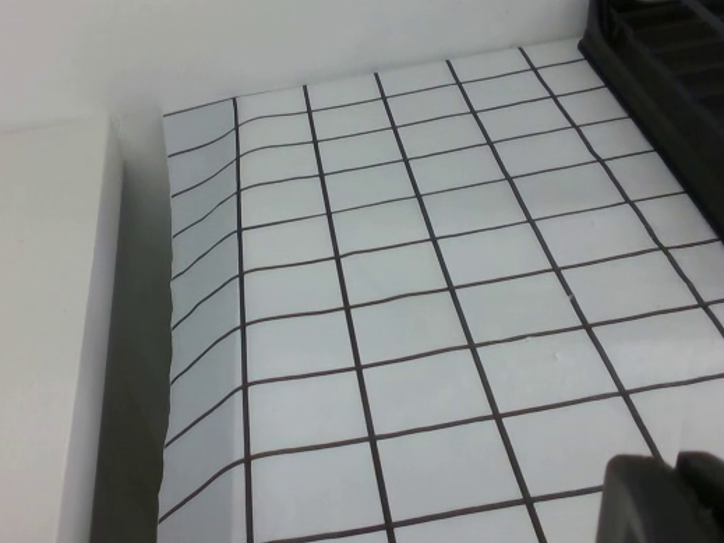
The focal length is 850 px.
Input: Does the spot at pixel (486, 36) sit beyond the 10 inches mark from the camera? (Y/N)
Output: Y.
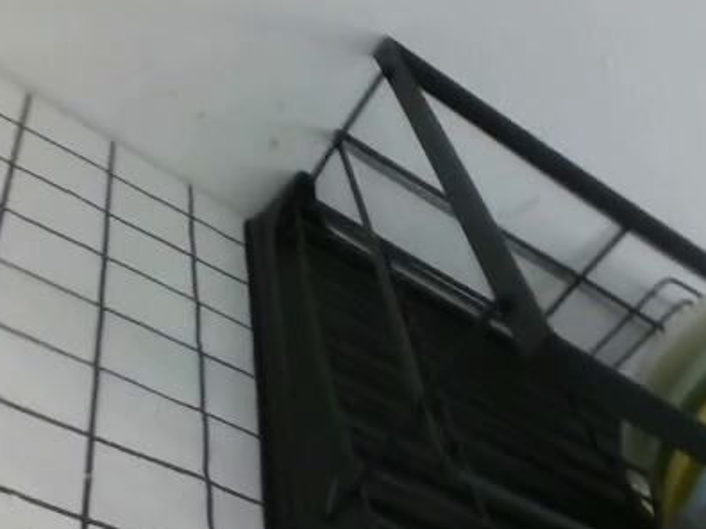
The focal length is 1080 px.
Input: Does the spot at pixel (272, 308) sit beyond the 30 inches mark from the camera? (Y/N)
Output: N.
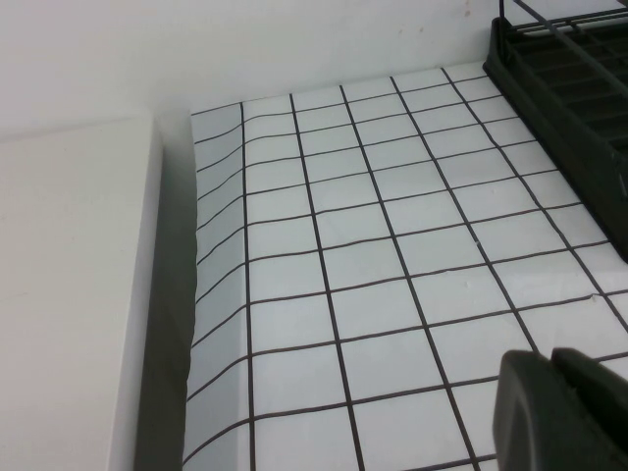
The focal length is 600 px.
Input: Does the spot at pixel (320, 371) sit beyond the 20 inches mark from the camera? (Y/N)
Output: N.
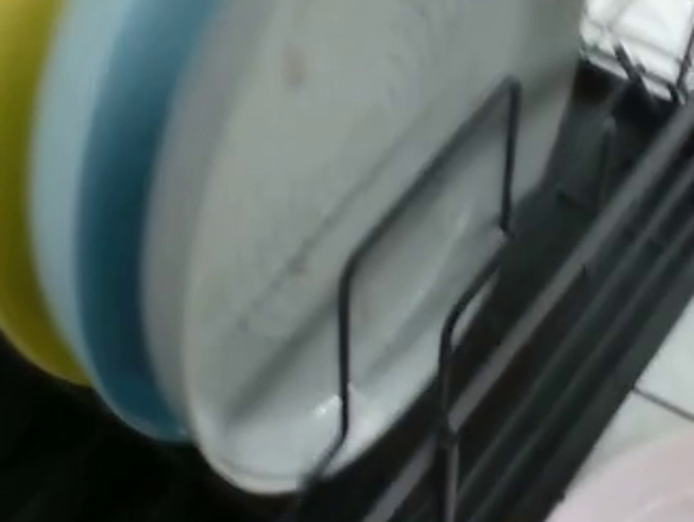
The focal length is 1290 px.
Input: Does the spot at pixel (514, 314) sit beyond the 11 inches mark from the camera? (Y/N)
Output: Y.
